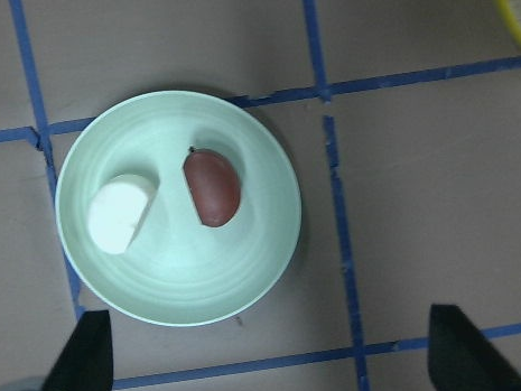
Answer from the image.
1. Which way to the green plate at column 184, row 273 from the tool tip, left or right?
Left.
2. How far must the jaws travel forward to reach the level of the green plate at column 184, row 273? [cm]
28.5 cm.
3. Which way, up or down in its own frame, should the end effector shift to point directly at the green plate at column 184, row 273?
Down.
